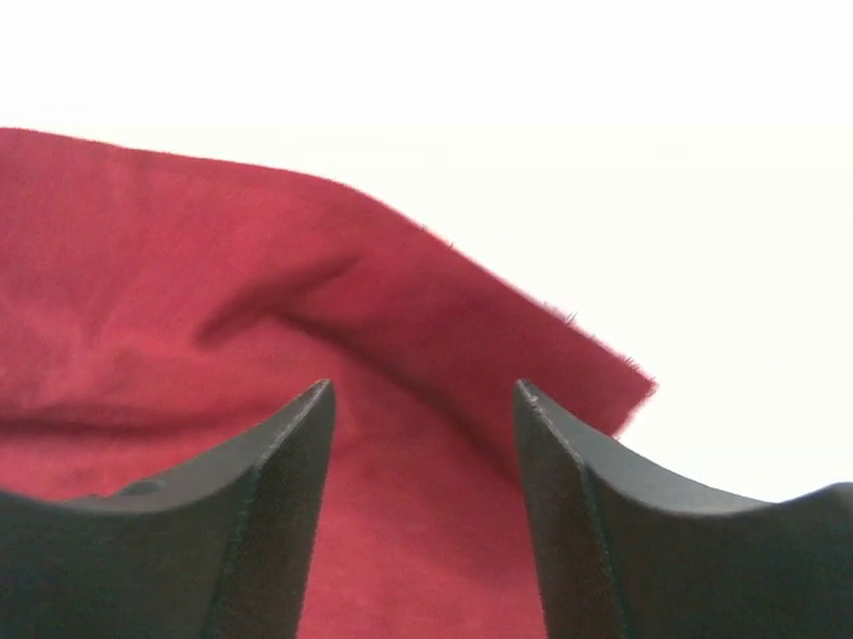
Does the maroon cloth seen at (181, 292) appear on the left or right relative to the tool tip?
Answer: left
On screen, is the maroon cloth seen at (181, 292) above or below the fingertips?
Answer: above
